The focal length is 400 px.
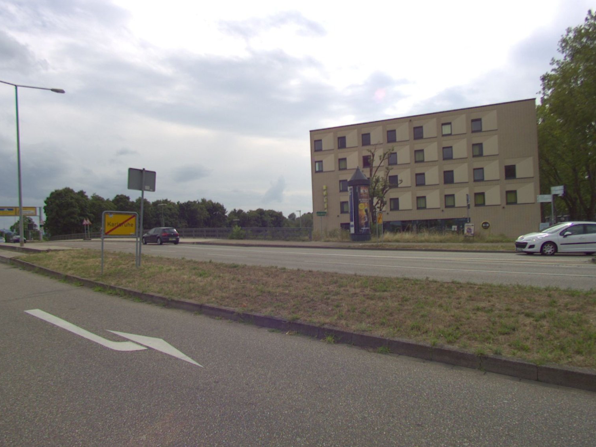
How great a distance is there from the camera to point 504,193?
45485 mm

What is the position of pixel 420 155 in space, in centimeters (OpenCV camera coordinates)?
(1475, -806, 4886)

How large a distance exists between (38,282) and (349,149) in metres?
44.2

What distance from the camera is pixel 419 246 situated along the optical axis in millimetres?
23186

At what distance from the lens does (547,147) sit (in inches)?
2189

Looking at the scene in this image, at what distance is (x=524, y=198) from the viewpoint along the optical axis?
147 feet

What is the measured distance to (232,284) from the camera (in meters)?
8.52

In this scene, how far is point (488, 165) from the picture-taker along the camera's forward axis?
46114 millimetres

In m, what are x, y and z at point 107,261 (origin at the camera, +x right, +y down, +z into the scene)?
(-6.83, 1.33, 13.78)

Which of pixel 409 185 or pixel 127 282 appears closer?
pixel 127 282

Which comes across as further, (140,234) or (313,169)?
(313,169)

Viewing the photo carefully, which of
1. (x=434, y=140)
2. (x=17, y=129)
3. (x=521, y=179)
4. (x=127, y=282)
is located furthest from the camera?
(x=434, y=140)

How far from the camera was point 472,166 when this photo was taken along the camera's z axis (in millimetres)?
46567

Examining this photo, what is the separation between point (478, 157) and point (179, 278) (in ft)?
146

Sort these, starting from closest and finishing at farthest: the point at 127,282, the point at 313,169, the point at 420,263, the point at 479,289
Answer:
the point at 479,289 < the point at 127,282 < the point at 420,263 < the point at 313,169

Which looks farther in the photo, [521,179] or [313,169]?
[313,169]

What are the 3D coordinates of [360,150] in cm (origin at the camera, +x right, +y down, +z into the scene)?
(785, -900, 5093)

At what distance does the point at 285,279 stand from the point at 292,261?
597 cm

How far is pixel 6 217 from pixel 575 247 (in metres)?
85.3

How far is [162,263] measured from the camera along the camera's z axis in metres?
12.1

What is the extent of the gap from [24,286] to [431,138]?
4593 centimetres

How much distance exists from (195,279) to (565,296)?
23.4ft

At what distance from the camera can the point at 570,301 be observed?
572 cm
